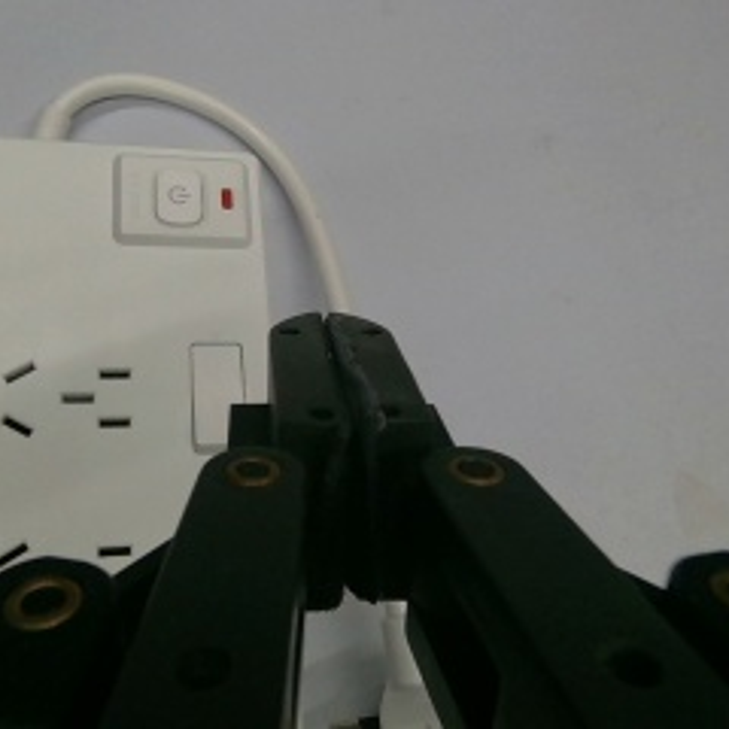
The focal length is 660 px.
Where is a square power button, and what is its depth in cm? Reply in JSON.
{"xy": [183, 195], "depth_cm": 18.8}
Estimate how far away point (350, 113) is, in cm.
24.4
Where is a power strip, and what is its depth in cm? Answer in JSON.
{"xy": [107, 320], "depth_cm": 17.4}
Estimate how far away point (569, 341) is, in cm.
23.2
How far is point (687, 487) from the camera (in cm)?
22.0
